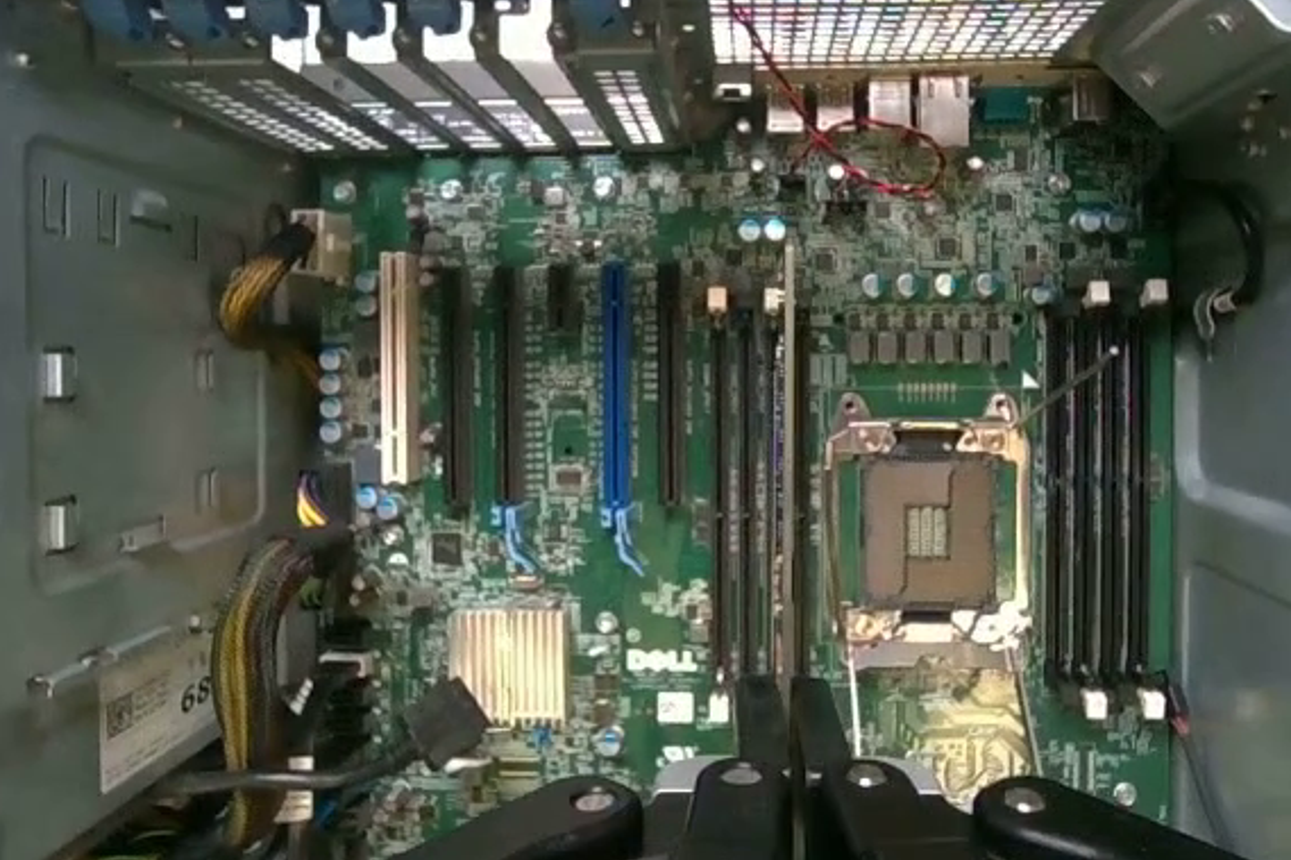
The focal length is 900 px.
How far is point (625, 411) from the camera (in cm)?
33.4
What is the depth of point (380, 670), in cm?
34.5
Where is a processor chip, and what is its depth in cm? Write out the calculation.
Pixel: (929, 509)
Edge pixels: (930, 461), (930, 609)
Apparent span = 609 - 461 = 148 px
Actual span ≈ 5.5 cm
Depth = focal length * actual span / apparent span = 900 * 5.5 / 148 = 33.4 cm
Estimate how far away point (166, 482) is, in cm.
26.6
